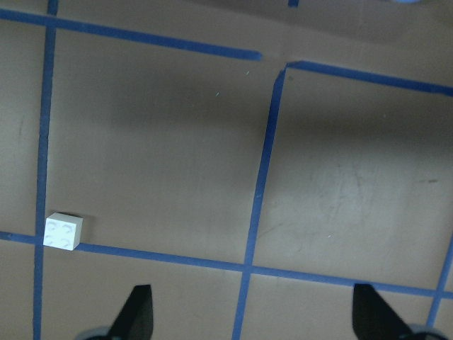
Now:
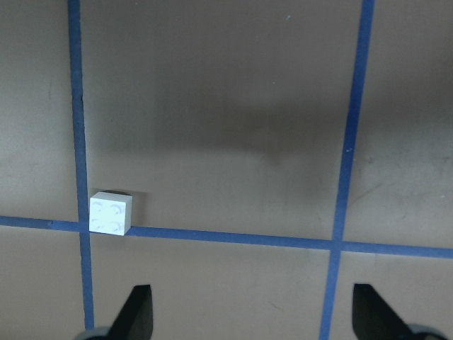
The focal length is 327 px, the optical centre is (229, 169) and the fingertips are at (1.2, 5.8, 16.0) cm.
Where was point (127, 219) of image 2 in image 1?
[76, 237]
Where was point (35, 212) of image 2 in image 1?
out of view
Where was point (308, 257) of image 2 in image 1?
[225, 277]
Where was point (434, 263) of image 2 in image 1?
[323, 287]
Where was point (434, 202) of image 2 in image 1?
[323, 240]
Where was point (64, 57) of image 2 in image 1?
[36, 103]
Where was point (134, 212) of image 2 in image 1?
[83, 232]
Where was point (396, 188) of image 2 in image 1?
[294, 227]
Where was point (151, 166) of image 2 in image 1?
[100, 194]
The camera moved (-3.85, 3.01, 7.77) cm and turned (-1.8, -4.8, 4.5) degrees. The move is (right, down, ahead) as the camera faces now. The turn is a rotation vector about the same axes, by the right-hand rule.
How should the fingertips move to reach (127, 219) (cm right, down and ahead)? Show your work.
In image 1: (76, 237)
Lens distortion: small
With the camera's turn undone = (76, 237) rotated by (1.8, 4.8, -4.5) degrees = (114, 235)
Disparity in y = 235 - 219 = 16 px
Pixels from centre = 235 - 169 = 66 px
Depth = (focal length * move down - pixels from centre * move ahead) / disparity = (327 * 3.01 - 66 * 7.77) / 16 = (984.27 - 512.82) / 16 = 471.45 / 16 = 29.5 cm
Right of the camera = (x - centre x) * depth / focal length = (127 - 229) * 29.5 / 327 = -9.2 cm
Down from the camera = (y - centre y) * depth / focal length = (219 - 169) * 29.5 / 327 = 4.5 cm
Offset = (right, down, depth) - fingertips = (-9.2, 4.5, 29.5) - (1.2, 5.8, 16.0) = (-10.4, -1.3, 13.5) cm
Between the fingers? no
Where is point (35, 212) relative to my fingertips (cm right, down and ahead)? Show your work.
In image 1: out of view, so can't triangulate
Estimated depth ≈ 31.2 cm
Right of the camera = (x - centre x) * depth / focal length = (35 - 229) * 31.2 / 327 = -18.5 cm
Down from the camera = (y - centre y) * depth / focal length = (212 - 169) * 31.2 / 327 = 4.1 cm
Offset = (right, down, depth) - fingertips = (-18.5, 4.1, 31.2) - (1.2, 5.8, 16.0) = (-19.7, -1.7, 15.2) cm
Between the fingers? no
